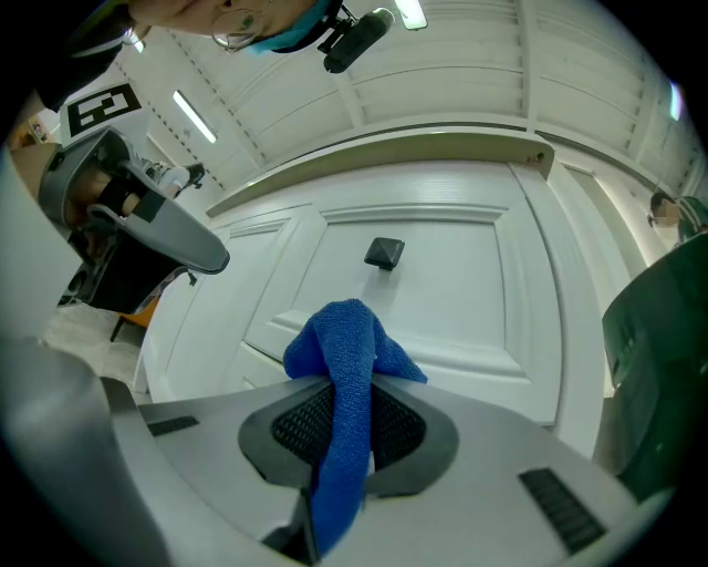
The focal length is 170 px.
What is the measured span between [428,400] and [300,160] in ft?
1.43

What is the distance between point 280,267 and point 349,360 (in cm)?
16.2

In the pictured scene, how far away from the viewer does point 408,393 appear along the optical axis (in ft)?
0.23

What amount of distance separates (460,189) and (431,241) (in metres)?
0.09

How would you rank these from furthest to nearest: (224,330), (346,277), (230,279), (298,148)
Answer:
1. (298,148)
2. (230,279)
3. (224,330)
4. (346,277)

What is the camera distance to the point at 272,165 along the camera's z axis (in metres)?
2.47

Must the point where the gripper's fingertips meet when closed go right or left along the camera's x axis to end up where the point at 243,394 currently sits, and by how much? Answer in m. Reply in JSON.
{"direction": "left", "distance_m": 0.042}

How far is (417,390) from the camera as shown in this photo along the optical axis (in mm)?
73

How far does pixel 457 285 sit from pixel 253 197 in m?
0.53

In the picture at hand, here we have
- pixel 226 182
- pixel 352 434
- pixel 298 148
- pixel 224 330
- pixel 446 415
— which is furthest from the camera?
pixel 226 182

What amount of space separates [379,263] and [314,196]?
0.690 ft

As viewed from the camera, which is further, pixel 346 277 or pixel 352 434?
pixel 346 277

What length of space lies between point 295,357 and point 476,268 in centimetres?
16.1

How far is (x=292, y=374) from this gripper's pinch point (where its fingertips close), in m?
0.04

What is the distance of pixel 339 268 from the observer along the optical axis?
17.6 cm

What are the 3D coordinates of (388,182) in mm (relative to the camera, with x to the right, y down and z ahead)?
(51, -155, 216)

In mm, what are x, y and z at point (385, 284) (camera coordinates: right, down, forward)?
(29, -5, 150)

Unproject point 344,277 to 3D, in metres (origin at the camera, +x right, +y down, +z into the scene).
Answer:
(-0.009, -0.012, 0.168)

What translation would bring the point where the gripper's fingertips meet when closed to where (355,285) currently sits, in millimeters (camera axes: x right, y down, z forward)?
(9, -57, 53)

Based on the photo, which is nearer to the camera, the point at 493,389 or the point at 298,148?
the point at 493,389

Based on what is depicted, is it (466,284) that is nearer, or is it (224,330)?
(466,284)

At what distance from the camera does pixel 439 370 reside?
0.10 m

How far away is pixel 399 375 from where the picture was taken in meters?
0.10

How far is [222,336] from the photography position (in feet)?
0.63

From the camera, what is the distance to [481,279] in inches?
4.69

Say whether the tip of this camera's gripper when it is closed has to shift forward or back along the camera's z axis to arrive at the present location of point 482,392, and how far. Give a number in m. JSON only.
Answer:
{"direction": "back", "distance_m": 0.025}

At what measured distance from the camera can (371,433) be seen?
0.255 feet
